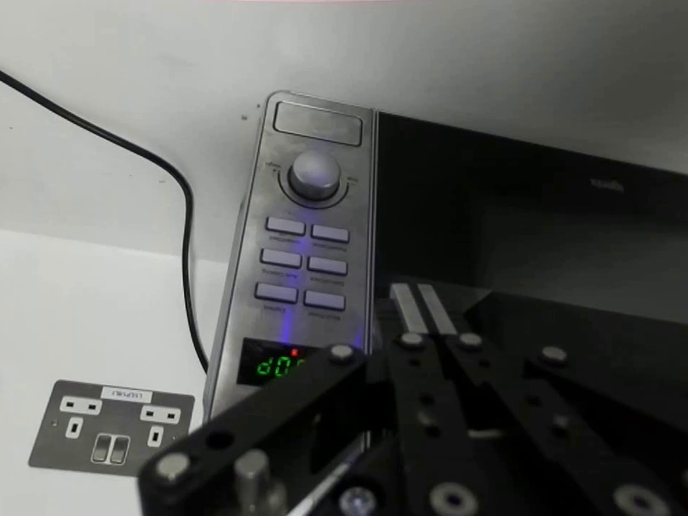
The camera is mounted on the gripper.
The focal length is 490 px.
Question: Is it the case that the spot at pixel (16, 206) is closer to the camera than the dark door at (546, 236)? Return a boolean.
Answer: false

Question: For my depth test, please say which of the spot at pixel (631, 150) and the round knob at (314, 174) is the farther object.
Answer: spot at pixel (631, 150)

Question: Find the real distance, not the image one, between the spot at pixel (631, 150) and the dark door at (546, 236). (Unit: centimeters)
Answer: 13.0

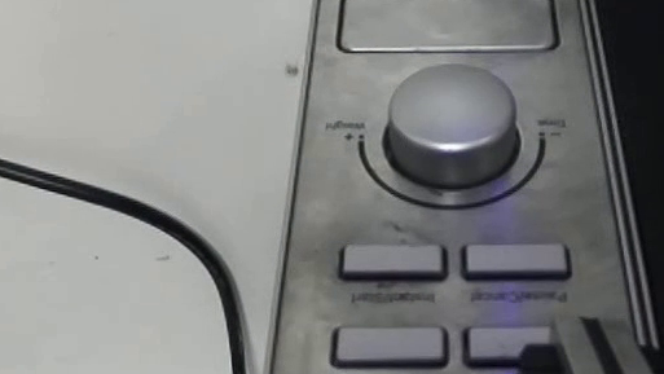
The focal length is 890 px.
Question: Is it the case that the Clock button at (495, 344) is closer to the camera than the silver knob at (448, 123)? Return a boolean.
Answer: true

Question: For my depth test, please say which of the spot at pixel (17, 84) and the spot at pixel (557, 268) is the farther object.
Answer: spot at pixel (17, 84)

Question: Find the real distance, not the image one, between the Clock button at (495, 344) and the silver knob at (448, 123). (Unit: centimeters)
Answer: 5.6

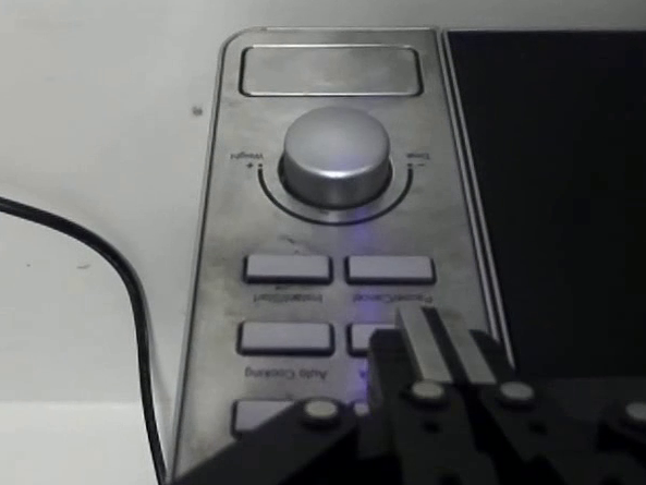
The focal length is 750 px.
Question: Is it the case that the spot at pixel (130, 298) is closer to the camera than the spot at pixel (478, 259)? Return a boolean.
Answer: false

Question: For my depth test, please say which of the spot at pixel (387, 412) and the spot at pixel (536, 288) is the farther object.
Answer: spot at pixel (536, 288)

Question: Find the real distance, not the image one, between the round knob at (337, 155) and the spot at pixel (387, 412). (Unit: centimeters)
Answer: 10.3

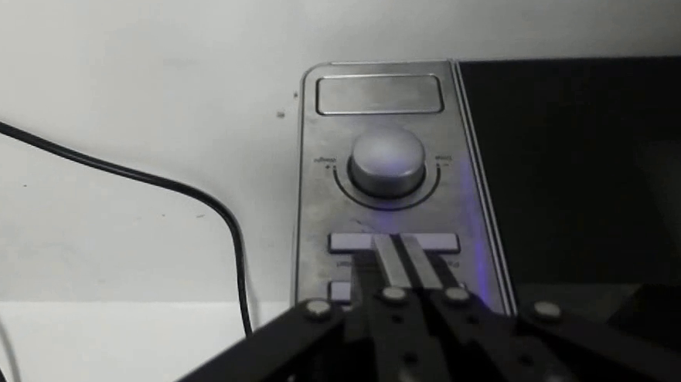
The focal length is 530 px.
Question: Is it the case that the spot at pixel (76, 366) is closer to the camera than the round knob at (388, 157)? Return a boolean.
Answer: false

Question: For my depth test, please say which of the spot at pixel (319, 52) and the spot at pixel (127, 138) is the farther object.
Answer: spot at pixel (127, 138)

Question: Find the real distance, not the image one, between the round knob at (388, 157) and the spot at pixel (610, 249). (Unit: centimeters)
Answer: 9.1

